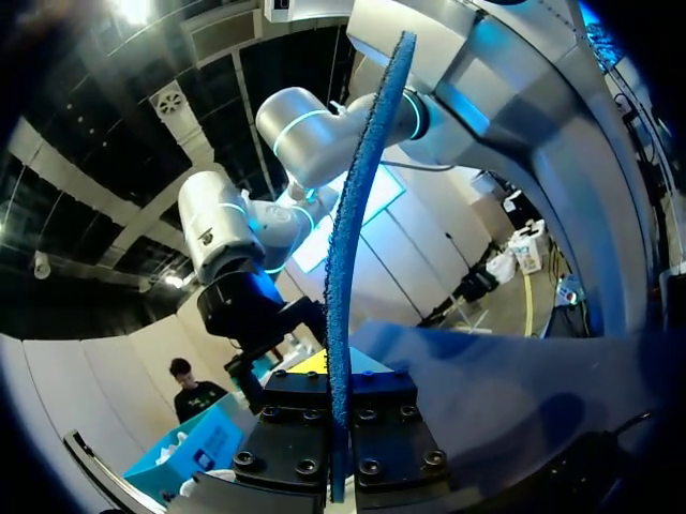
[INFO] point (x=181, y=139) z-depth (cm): 260.5
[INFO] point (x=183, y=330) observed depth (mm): 2315
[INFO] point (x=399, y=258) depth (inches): 88.9
